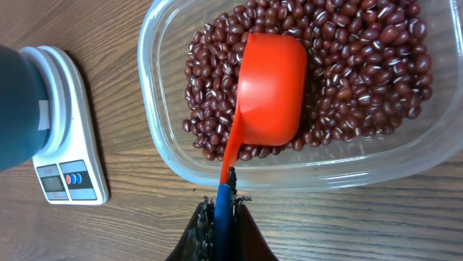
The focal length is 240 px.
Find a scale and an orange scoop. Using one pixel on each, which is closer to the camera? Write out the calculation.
Scale: pixel (66, 160), depth ~ 31.1 cm
Orange scoop: pixel (273, 64), depth ~ 10.8 cm
Compare the depths: 10.8 < 31.1
Closer: orange scoop
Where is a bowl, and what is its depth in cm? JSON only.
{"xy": [428, 130], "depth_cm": 13.6}
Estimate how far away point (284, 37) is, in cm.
11.7
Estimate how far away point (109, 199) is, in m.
0.308
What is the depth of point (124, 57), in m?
0.266
